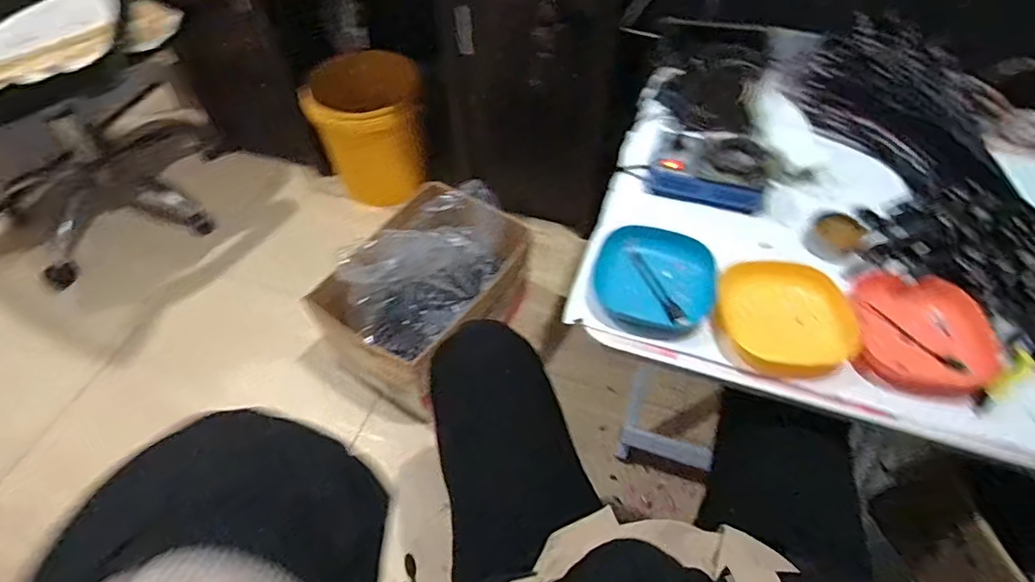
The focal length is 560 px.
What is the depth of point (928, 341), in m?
0.598
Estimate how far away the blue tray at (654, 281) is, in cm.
66.1
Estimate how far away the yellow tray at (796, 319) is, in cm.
62.2
